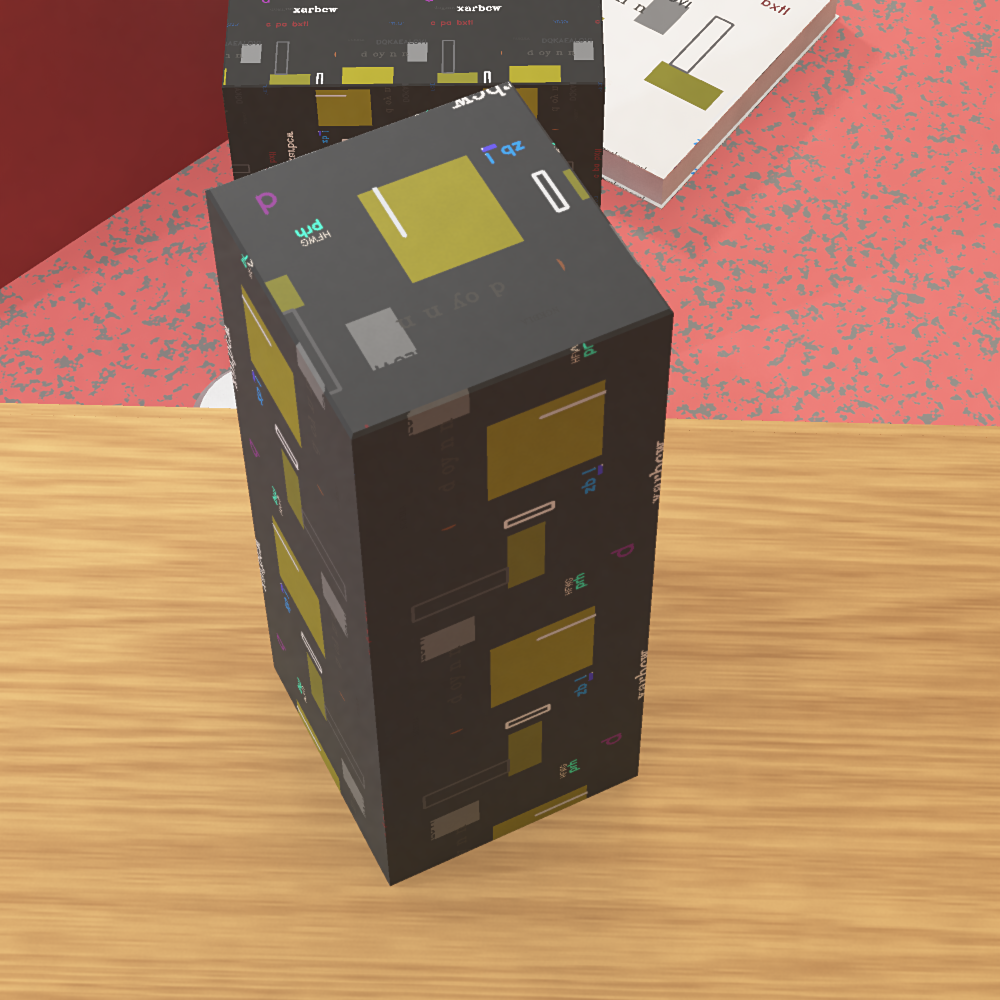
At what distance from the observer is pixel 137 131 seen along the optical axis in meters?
1.28

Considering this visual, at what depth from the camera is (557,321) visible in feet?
1.63

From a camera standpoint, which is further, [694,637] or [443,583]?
[694,637]

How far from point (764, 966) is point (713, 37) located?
2.684ft

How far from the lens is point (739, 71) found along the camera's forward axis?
1.34m

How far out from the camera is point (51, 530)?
69.5 centimetres

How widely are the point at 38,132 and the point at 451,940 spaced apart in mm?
703

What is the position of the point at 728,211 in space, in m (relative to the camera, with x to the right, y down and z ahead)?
(0.118, -0.149, 1.309)

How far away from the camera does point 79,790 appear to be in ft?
2.12

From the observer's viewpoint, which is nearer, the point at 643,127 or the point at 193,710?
the point at 193,710

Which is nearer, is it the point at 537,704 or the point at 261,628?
the point at 537,704

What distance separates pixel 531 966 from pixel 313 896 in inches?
2.25

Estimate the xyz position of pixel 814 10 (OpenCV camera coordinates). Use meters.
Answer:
(0.169, -0.263, 1.363)

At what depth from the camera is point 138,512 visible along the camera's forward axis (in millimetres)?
699

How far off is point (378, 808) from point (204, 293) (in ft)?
2.32

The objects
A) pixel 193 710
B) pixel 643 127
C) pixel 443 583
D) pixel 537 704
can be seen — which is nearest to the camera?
pixel 443 583

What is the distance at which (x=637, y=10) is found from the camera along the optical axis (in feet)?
4.47

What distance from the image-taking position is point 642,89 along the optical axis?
4.358ft

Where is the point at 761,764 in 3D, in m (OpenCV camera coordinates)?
(0.067, 0.068, 0.651)

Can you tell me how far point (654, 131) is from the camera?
1.31 metres

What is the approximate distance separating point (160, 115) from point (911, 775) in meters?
0.74

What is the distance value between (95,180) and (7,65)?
4.29 inches

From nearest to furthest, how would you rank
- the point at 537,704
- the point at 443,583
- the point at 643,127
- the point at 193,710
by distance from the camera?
the point at 443,583
the point at 537,704
the point at 193,710
the point at 643,127
